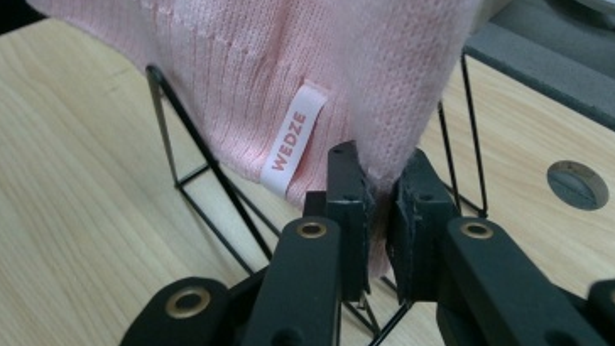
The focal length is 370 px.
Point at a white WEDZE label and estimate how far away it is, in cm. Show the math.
Location: (293, 139)
Opposite edges: (279, 131), (306, 143)
Size in the image = √((306 - 279)² + (143 - 131)²) = 30 px
True size ≈ 1.1 cm
Distance from the camera = focal length · true size / size in the image = 370 · 1.1 / 30 = 13.6 cm
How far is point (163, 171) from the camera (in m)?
0.303
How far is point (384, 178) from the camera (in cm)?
9.1
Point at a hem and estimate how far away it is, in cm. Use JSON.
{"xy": [379, 174], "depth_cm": 9.1}
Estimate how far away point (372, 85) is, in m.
0.082
